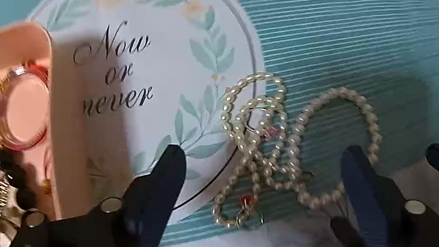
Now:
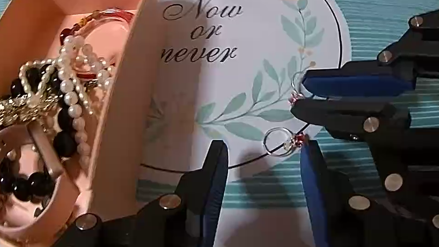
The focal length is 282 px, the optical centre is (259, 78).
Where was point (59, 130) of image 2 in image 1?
[22, 211]
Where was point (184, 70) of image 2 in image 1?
[109, 122]
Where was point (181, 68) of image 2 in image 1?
[105, 120]
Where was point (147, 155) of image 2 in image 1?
hidden
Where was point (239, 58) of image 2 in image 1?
[156, 99]
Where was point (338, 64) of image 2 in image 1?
[254, 84]
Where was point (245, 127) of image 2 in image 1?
hidden
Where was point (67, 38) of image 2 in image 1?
out of view
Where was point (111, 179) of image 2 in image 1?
out of view
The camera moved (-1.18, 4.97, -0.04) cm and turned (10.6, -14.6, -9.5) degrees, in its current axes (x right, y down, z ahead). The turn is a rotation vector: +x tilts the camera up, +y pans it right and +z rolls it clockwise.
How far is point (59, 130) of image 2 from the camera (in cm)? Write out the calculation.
In image 1: (22, 211)
Lens distortion: too large to triangulate
Estimated depth ≈ 13.0 cm
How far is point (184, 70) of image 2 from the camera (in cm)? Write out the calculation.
In image 1: (109, 122)
Lens distortion: too large to triangulate
Estimated depth ≈ 17.0 cm
